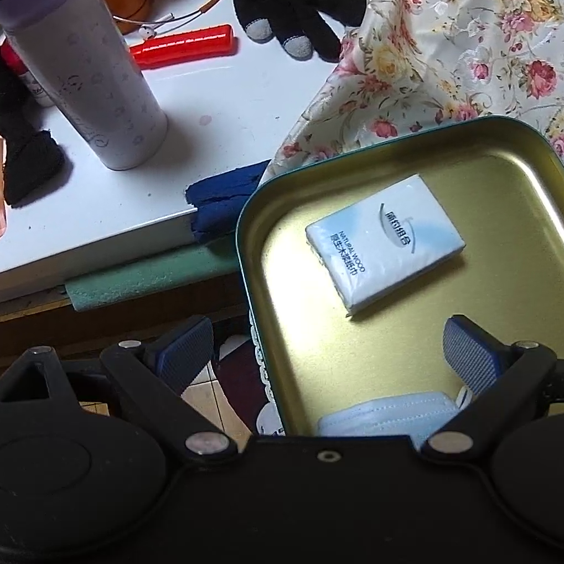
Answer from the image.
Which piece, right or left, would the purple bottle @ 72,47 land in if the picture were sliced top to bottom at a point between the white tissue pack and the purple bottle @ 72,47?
left
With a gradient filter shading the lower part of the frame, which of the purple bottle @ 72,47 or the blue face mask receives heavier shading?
the blue face mask
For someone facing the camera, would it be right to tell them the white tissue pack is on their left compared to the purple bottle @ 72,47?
yes
